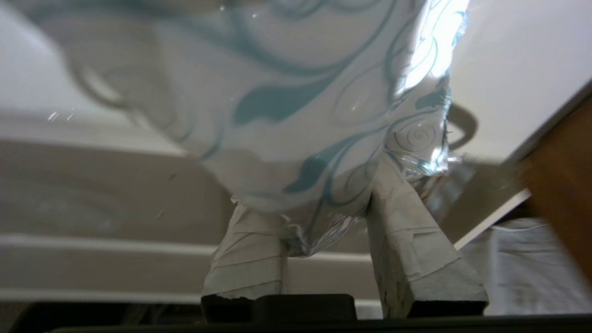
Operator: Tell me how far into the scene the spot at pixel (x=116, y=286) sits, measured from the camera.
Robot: Somewhere near 34.8 centimeters.
